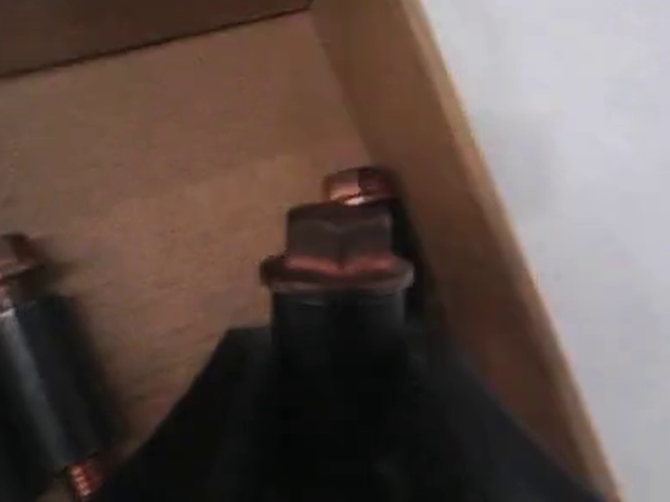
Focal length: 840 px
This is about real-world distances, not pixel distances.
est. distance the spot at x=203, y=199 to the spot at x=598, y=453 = 0.103 meters.
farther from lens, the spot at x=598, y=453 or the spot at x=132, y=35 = The spot at x=132, y=35.
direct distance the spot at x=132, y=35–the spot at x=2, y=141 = 0.039 meters.
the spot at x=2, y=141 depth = 0.194 meters.
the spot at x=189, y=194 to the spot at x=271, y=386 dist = 0.107 meters.
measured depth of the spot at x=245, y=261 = 0.205 meters.
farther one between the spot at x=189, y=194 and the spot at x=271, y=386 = The spot at x=189, y=194.
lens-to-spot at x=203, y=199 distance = 0.203 meters.
